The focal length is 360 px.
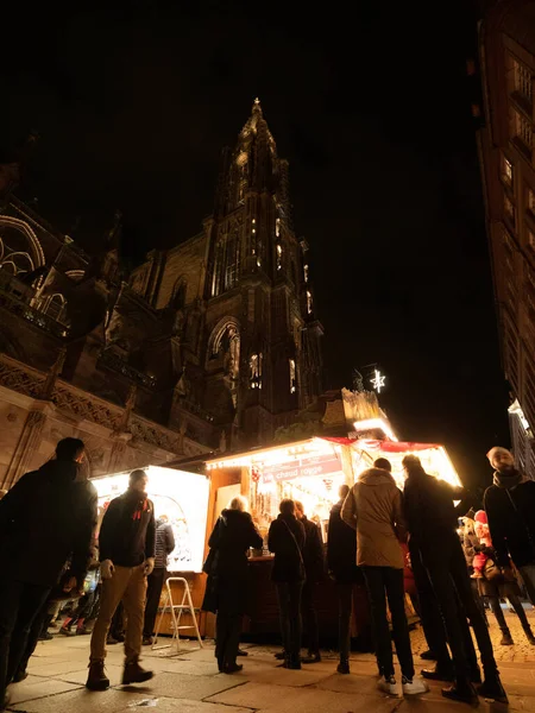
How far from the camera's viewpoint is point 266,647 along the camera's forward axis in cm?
573

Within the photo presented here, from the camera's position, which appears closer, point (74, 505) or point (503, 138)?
point (74, 505)

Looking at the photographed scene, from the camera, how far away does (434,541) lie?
3160mm

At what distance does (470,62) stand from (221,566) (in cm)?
1586

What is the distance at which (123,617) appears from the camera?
21.2 ft

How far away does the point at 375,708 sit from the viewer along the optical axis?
8.10 feet

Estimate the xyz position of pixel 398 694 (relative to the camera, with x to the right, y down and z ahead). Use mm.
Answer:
(1025, 2638, 2812)

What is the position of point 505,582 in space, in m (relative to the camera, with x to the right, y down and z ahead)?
(3.64, 3.46, 5.50)

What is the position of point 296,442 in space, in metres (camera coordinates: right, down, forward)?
(0.63, 1.87, 7.80)

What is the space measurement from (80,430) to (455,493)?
45.1 ft

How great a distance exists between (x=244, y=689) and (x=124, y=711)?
3.47ft

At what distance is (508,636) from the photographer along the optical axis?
518cm

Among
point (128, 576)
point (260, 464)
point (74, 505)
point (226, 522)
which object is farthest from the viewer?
point (260, 464)

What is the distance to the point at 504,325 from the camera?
22594mm

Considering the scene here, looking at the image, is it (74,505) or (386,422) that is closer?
(74,505)

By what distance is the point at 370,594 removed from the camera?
10.7 feet

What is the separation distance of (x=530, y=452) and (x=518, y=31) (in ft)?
100

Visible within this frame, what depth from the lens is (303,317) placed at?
112ft

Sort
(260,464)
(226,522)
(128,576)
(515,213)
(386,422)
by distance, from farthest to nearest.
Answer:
(515,213), (386,422), (260,464), (226,522), (128,576)

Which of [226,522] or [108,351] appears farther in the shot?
[108,351]

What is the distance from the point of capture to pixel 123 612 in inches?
253

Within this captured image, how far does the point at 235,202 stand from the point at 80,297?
2643 cm

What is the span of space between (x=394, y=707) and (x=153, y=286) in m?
37.2
